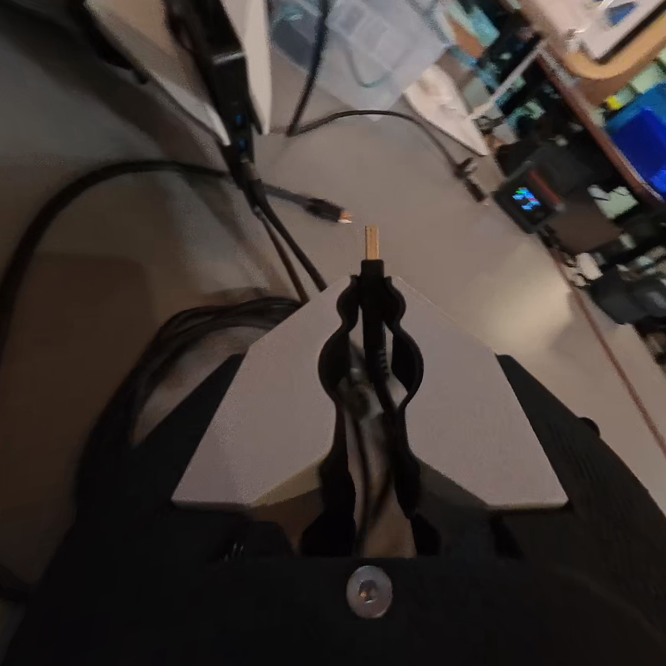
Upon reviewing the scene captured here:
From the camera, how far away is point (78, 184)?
0.613 ft

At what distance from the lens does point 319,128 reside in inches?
13.27

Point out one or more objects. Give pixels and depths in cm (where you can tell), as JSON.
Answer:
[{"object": "loose cable plug", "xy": [325, 210]}, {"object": "hub", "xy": [227, 71], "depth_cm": 12.8}]

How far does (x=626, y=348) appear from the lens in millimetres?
513

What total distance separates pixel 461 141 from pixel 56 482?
1.873ft

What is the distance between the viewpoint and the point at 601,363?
1.430ft

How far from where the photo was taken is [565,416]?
0.076 meters

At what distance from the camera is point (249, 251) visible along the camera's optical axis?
0.228 metres

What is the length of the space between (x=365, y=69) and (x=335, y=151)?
0.319 ft

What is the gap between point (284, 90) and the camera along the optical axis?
0.335 meters

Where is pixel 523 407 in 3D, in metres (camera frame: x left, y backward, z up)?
(-0.039, -0.079, -0.015)

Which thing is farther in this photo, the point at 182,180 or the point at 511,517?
the point at 182,180

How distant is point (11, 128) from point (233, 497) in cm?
20.8

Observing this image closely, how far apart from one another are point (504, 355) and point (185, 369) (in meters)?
0.134

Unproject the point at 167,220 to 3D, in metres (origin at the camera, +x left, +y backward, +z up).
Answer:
(0.082, -0.209, 0.058)

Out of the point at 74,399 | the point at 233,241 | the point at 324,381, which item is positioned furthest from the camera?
the point at 233,241

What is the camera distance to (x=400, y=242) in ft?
1.054

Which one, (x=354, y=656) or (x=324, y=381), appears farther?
(x=324, y=381)
